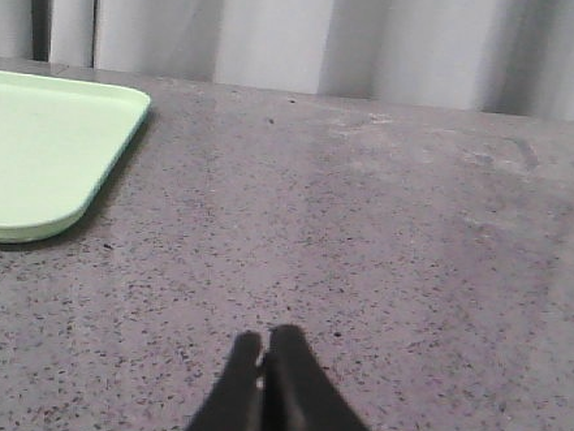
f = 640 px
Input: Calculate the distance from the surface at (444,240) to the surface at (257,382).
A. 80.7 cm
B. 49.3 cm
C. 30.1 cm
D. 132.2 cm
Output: C.
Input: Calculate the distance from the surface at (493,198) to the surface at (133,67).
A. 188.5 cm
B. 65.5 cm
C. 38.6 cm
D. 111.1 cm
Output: C.
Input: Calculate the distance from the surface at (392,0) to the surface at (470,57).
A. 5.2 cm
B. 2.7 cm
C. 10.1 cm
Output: C.
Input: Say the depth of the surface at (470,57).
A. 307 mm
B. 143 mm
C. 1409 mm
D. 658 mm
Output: D.
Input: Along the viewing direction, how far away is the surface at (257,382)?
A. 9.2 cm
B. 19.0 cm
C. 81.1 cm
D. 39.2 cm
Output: A.
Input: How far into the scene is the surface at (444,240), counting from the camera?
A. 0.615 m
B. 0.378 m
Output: B.
